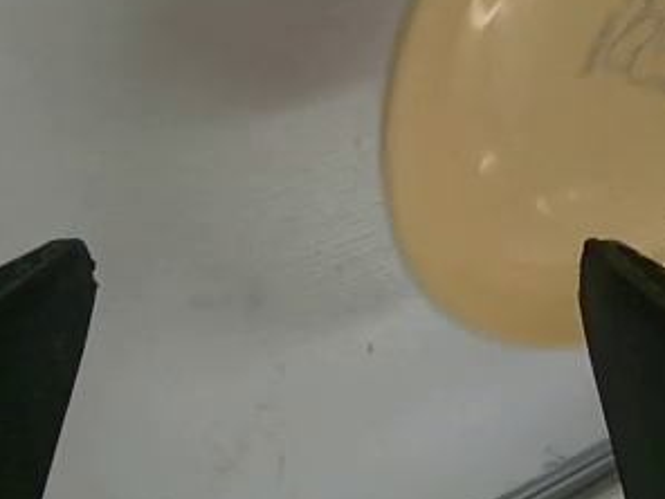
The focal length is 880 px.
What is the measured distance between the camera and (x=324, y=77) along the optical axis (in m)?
0.372

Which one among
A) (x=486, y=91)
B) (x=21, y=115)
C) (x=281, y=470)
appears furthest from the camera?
(x=281, y=470)

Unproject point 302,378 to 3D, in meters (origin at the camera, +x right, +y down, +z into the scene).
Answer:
(-0.014, 0.058, 0.412)

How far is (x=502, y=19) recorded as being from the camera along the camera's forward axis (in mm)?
205

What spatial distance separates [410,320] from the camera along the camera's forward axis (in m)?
0.424

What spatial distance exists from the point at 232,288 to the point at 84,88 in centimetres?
10.6

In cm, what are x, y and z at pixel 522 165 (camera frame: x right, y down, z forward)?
(5.2, -2.3, 23.7)

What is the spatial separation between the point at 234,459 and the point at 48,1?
0.216 metres

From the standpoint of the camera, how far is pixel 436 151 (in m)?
0.211

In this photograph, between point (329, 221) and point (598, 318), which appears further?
point (329, 221)

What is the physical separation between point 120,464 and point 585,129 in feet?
0.830

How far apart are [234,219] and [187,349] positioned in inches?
2.37

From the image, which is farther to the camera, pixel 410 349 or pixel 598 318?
pixel 410 349

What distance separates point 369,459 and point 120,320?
0.477 ft

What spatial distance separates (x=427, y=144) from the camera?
20.7 centimetres

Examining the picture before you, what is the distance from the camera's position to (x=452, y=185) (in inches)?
8.71

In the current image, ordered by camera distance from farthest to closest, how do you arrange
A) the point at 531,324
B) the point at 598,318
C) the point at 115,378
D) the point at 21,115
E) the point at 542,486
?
the point at 542,486 → the point at 115,378 → the point at 21,115 → the point at 531,324 → the point at 598,318

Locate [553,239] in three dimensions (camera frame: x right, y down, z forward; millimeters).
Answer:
(65, -3, 255)

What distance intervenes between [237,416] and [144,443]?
1.63 inches

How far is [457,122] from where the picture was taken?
0.698 feet

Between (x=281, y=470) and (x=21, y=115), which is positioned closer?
(x=21, y=115)

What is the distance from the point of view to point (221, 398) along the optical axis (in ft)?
1.311

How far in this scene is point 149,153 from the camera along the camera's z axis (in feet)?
1.164
